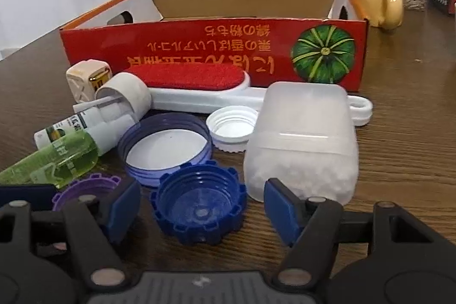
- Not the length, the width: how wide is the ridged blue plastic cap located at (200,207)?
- 5.1 cm or so.
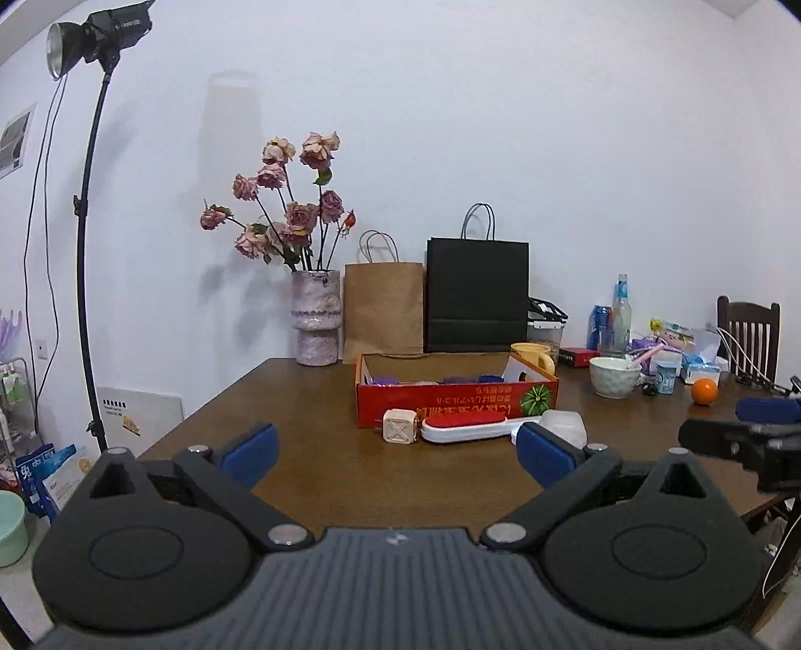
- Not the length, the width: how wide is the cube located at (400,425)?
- 4.9 cm or so.
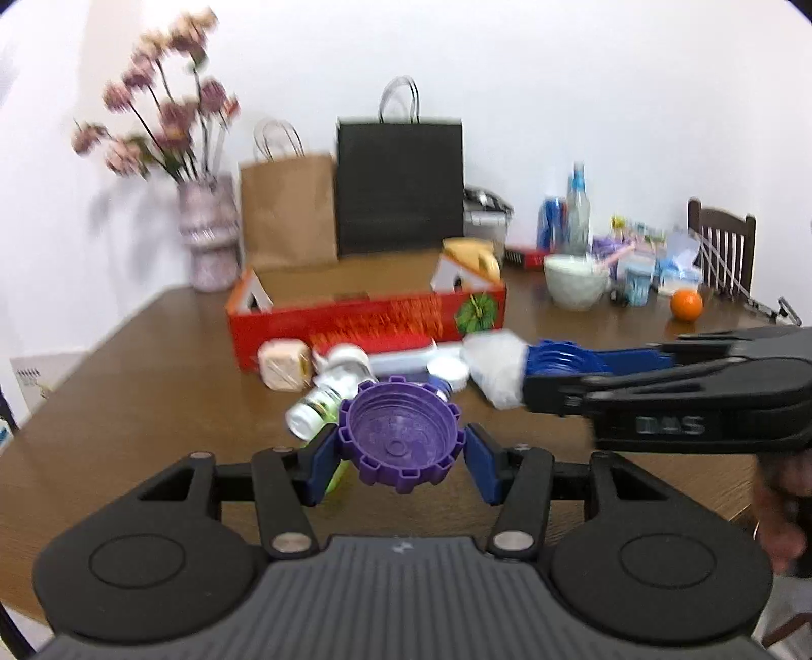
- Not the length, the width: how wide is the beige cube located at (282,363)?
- 5.6 cm or so.
